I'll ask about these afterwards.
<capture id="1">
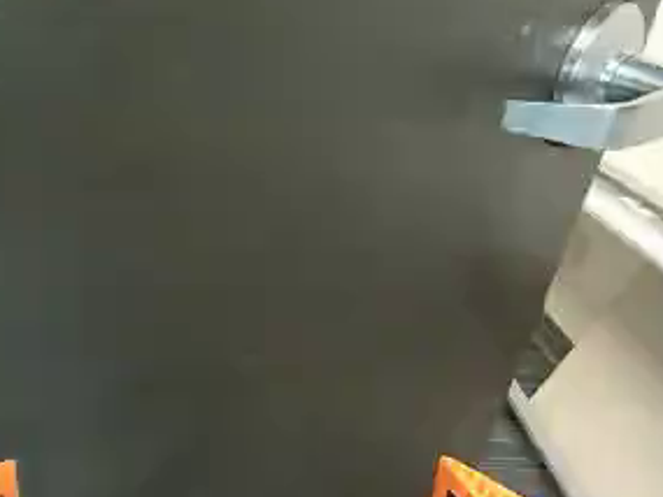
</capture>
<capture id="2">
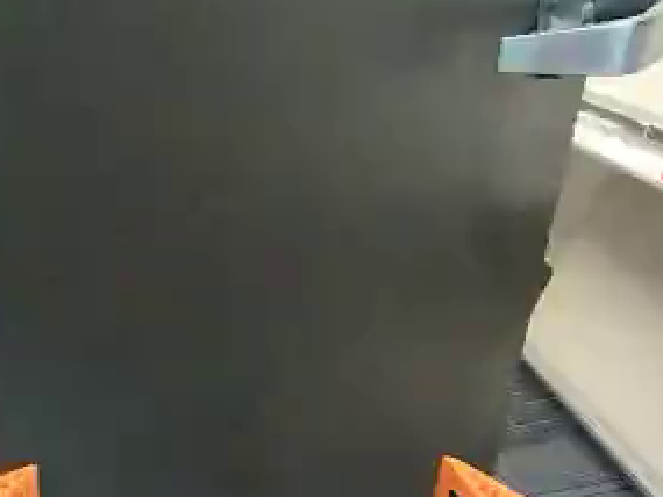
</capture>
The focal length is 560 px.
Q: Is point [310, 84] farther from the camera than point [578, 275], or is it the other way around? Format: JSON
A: {"answer": "point [578, 275]"}
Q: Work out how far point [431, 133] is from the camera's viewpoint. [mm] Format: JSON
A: {"answer_mm": 318}
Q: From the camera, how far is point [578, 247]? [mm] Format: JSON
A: {"answer_mm": 1522}
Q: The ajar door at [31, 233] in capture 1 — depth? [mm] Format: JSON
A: {"answer_mm": 204}
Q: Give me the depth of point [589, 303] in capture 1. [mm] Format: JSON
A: {"answer_mm": 1796}
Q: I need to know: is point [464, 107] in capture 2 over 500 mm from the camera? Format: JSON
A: {"answer": false}
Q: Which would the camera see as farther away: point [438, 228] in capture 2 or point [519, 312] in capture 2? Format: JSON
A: {"answer": "point [519, 312] in capture 2"}
